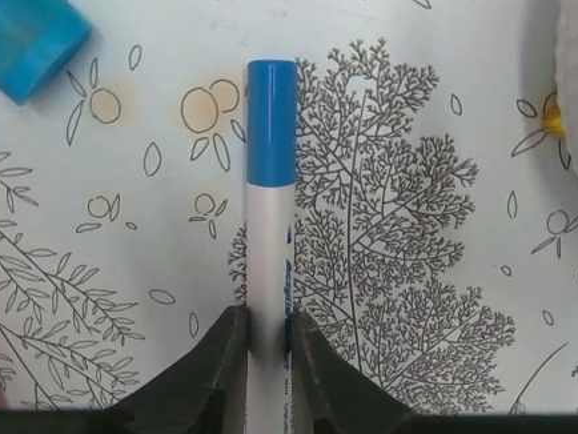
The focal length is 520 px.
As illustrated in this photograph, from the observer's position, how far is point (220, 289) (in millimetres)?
147

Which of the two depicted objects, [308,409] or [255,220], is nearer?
[308,409]

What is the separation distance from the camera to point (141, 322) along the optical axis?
5.80 inches

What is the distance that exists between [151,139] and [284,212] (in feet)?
0.130

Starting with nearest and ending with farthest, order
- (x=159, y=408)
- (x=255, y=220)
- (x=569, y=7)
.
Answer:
(x=159, y=408) → (x=569, y=7) → (x=255, y=220)

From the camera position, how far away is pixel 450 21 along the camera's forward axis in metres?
0.137

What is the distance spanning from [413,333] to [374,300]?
0.017m

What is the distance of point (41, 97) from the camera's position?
133mm

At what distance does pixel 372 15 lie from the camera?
5.33 inches

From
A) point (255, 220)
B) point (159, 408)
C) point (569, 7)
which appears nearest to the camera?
point (159, 408)

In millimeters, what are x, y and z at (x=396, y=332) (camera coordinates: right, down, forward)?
(32, 34, 154)

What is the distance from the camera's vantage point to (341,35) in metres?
0.136

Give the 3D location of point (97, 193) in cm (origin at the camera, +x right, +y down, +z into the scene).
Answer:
(-5.1, -0.6, 13.9)

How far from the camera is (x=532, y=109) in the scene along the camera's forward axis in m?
0.144

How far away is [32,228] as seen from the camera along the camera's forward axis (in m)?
0.139

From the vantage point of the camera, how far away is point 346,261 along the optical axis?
0.487ft

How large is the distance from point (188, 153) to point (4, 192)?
0.164 ft

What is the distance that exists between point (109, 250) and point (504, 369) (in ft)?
0.405

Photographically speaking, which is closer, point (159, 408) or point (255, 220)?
point (159, 408)

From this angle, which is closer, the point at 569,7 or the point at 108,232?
the point at 569,7

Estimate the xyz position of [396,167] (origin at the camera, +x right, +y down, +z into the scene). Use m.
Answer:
(0.029, -0.013, 0.144)

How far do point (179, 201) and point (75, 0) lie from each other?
0.055 metres

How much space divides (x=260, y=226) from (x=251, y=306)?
2.3 centimetres
